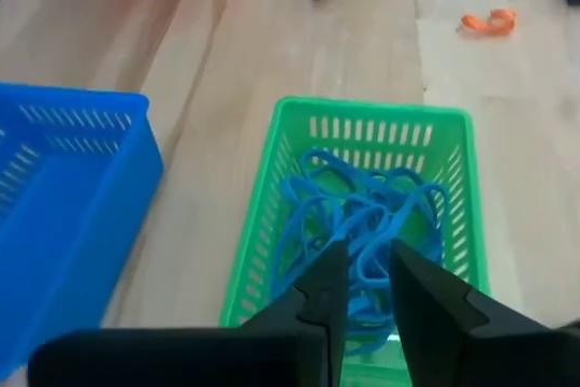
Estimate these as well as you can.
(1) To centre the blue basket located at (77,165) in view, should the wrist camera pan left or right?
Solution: left
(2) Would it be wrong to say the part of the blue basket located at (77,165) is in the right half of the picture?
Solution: yes
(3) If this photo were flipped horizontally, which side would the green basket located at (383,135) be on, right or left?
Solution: left
